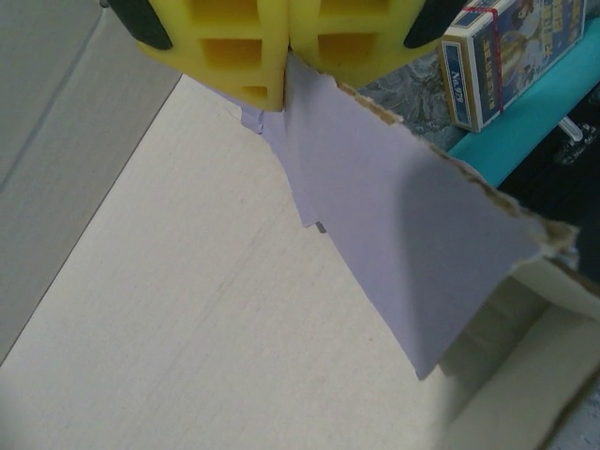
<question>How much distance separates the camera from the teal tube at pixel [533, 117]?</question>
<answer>8.3 inches</answer>
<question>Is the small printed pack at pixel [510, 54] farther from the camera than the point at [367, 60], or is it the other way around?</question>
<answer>the small printed pack at pixel [510, 54]</answer>
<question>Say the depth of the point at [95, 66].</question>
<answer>4.2 inches</answer>
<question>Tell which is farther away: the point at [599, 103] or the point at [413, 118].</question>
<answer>the point at [599, 103]</answer>
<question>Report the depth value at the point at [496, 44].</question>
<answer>7.0 inches</answer>
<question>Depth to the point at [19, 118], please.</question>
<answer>4.3 inches</answer>
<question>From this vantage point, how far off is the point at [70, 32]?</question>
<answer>3.9 inches</answer>
